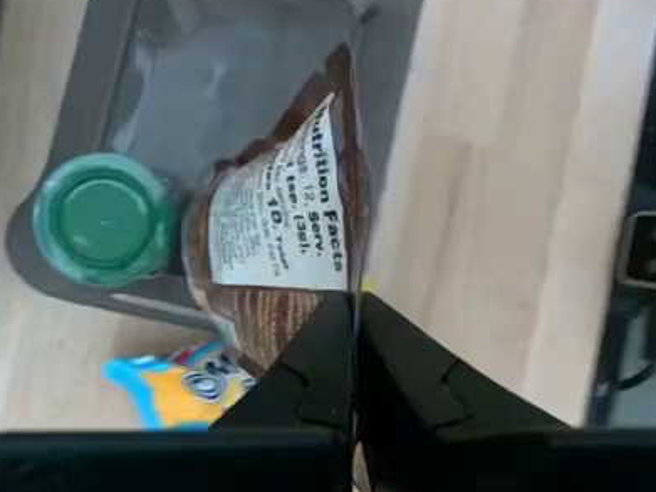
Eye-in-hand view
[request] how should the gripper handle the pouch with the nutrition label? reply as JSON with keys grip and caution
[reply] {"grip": "gentle pinch on the pouch's edge", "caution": "don't squeeze hard, it could burst or spill"}
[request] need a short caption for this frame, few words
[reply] Gripper holding brown pouch over grey tray
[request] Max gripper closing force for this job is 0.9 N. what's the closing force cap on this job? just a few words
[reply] 0.9 N max
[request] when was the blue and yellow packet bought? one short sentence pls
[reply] The photo can't tell us when it was bought.
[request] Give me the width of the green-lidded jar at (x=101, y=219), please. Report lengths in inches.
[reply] 1.8
